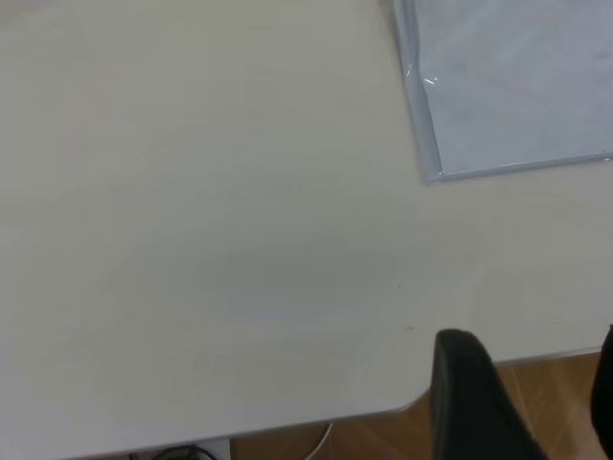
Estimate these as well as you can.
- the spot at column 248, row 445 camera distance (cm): 137
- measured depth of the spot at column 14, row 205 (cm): 54
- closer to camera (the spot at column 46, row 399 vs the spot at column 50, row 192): spot at column 46, row 399
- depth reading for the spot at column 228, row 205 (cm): 54
